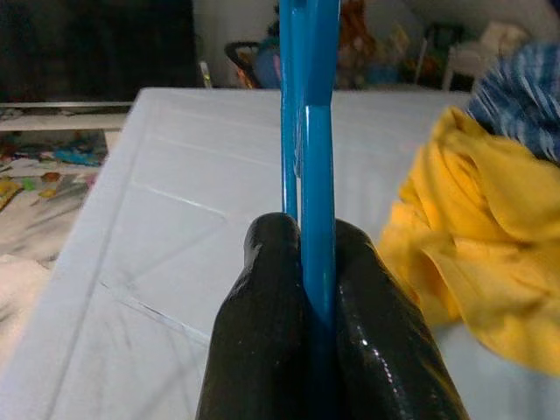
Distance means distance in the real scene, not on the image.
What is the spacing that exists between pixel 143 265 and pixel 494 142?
24.8 cm

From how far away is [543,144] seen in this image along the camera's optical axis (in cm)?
22.5

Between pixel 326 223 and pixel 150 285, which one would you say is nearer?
pixel 326 223

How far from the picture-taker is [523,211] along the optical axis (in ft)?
0.711

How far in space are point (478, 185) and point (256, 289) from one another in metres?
0.225

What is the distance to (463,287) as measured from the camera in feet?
0.659

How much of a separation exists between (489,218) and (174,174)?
28.6 cm

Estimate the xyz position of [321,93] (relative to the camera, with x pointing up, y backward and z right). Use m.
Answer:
(0.025, -0.075, 0.008)

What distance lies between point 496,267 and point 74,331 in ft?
0.808

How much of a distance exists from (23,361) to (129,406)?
6.1cm

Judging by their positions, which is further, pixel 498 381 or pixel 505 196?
pixel 505 196

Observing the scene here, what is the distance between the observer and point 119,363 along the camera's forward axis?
0.567 feet

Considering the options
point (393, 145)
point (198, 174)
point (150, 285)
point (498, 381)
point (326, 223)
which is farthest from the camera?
point (393, 145)

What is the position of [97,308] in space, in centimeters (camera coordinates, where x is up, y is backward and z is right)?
(-5.7, -20.2, -10.6)

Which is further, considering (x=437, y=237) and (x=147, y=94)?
(x=147, y=94)

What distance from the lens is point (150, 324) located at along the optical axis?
0.195 m

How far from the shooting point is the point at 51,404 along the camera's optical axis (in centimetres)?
15.3

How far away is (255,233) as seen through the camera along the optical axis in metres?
0.086

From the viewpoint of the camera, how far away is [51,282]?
21.7 cm

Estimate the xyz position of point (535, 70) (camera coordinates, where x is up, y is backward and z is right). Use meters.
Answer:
(0.103, -0.262, 0.189)

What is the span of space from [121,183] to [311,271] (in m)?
0.319

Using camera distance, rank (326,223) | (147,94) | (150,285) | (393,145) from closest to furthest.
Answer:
(326,223) < (150,285) < (393,145) < (147,94)

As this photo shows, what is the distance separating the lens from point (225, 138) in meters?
0.473
